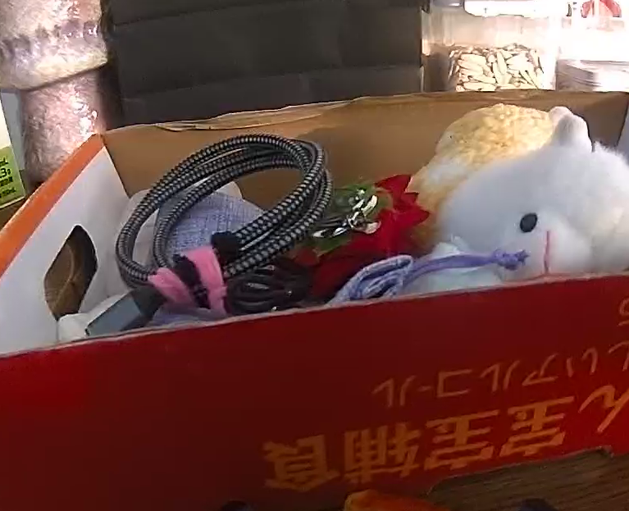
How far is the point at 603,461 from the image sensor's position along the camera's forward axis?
0.169 m

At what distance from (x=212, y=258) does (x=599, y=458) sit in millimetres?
137

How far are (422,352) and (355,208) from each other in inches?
3.05

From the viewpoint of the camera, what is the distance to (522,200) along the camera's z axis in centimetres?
18.3

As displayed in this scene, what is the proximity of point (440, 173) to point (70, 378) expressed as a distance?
159 mm

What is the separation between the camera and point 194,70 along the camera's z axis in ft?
1.629

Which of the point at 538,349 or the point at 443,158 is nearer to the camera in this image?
the point at 538,349

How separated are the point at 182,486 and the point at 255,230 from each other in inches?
3.30

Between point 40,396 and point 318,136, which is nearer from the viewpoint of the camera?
point 40,396

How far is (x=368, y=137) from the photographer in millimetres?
347

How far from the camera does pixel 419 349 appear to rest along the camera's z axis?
138mm

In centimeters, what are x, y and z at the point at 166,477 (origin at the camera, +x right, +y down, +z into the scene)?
(-4.0, 5.7, 15.0)

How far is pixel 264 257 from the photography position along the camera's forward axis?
0.631 ft

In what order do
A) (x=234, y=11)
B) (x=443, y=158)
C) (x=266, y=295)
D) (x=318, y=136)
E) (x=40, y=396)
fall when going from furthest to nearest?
(x=234, y=11) > (x=318, y=136) > (x=443, y=158) > (x=266, y=295) > (x=40, y=396)

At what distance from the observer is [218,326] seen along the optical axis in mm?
129

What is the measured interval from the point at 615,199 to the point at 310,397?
0.110 metres

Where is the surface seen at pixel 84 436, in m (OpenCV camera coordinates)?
(-0.058, 0.043, 0.141)

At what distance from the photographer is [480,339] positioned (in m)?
0.138

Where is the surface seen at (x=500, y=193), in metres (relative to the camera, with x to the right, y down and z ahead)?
(0.060, -0.021, 0.193)

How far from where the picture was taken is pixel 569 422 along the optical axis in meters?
0.156

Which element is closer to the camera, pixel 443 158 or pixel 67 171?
pixel 443 158

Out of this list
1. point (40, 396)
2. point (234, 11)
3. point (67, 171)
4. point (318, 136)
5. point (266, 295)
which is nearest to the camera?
point (40, 396)

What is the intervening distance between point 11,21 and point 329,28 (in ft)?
0.877
